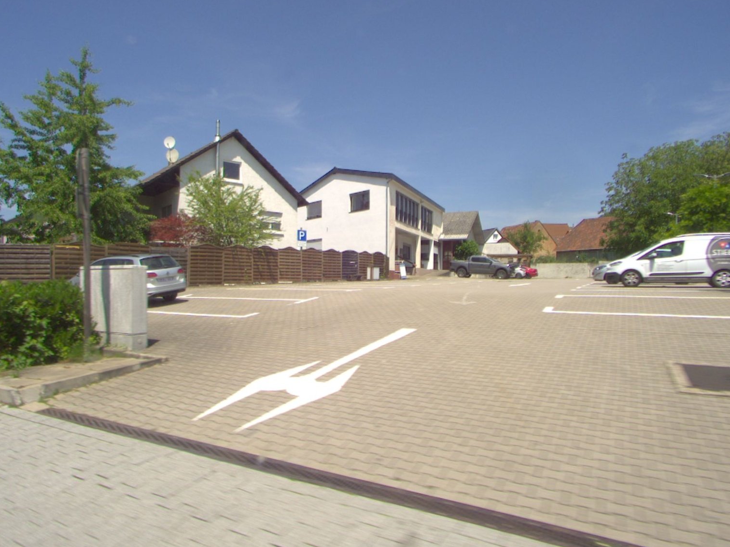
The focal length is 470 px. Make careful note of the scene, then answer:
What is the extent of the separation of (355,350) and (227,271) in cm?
1585

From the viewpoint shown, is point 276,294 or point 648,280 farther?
point 648,280

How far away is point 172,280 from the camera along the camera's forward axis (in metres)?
13.2

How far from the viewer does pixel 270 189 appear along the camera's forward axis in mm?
30269

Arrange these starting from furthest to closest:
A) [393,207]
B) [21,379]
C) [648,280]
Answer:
[393,207] → [648,280] → [21,379]

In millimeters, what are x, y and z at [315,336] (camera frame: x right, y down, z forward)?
(-894, 1083, 8423)

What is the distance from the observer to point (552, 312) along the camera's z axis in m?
9.69

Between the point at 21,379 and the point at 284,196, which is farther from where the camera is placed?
the point at 284,196

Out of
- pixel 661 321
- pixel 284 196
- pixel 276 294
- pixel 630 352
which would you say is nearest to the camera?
pixel 630 352

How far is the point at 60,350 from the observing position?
7.19m

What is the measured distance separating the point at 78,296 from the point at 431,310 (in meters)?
6.89

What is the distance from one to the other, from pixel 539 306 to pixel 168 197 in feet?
78.4

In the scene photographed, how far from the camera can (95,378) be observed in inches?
232

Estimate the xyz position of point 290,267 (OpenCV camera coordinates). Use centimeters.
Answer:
(-402, -28, 2515)

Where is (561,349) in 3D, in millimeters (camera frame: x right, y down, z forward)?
(2733, 1032, 6825)

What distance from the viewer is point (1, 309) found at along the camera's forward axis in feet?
21.6

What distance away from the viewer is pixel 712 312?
352 inches

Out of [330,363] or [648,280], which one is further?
[648,280]

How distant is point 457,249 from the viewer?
4860cm

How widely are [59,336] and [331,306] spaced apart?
600 centimetres

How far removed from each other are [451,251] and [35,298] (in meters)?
45.4

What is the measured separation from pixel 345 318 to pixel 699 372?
19.9ft

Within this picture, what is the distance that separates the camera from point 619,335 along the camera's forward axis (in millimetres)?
7608
